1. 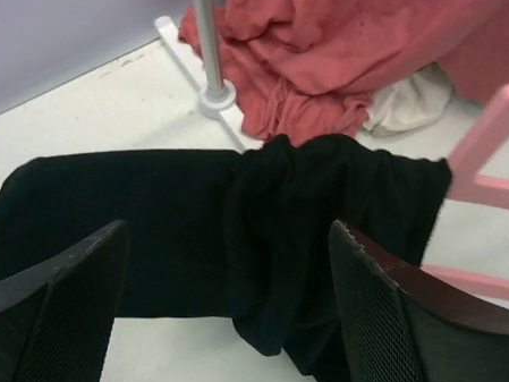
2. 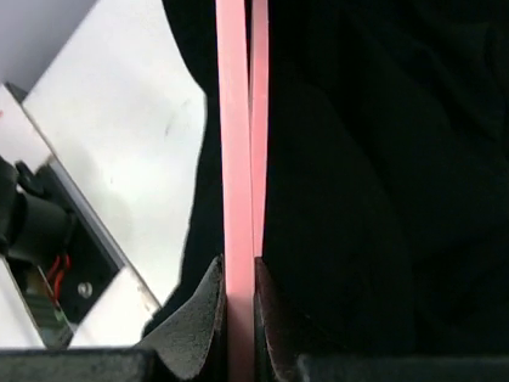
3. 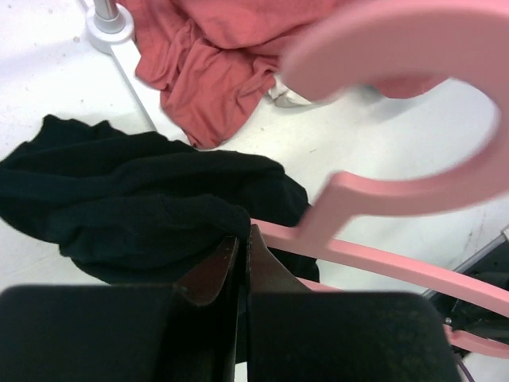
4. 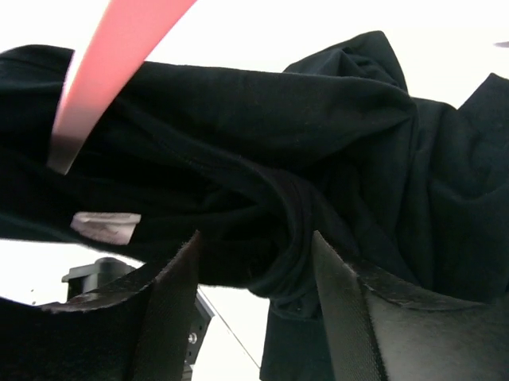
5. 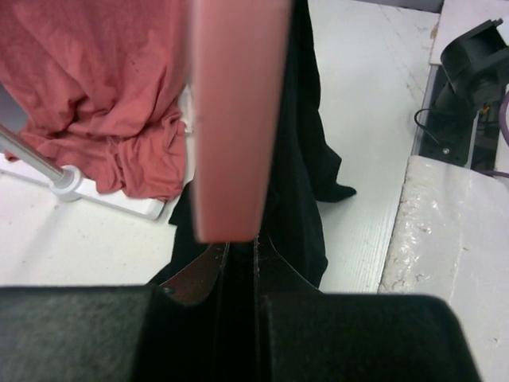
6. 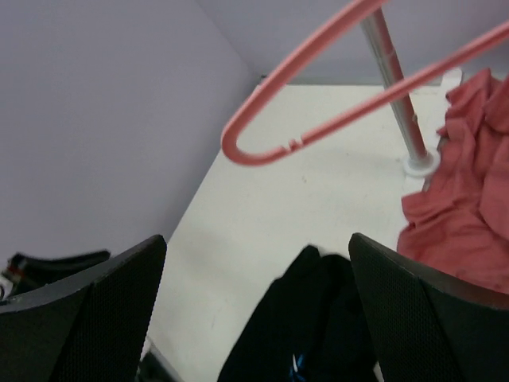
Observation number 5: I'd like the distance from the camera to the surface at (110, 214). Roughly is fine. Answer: ~522 millimetres
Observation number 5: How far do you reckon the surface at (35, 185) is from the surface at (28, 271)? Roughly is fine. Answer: ~159 millimetres
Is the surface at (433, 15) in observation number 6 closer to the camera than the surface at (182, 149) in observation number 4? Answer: No
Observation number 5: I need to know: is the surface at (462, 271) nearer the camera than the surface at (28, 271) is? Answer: Yes
